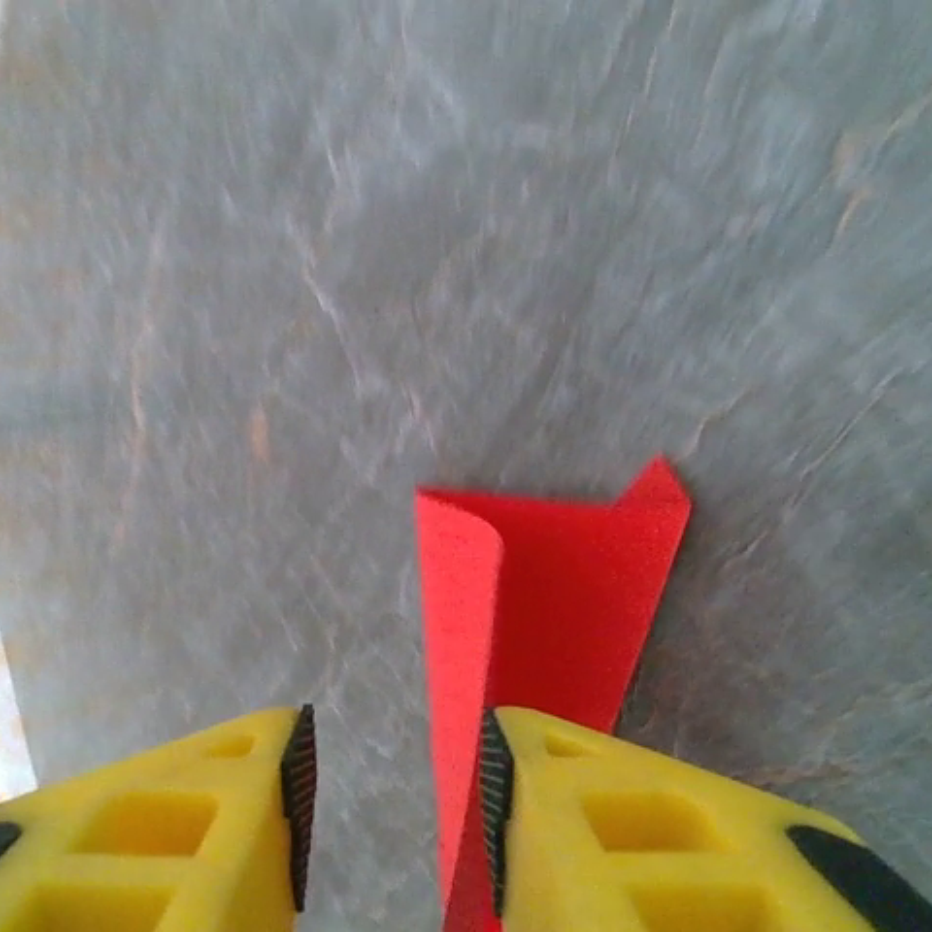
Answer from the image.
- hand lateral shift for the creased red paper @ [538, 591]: Right: 1.1 inches.
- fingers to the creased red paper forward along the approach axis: 2.3 inches.
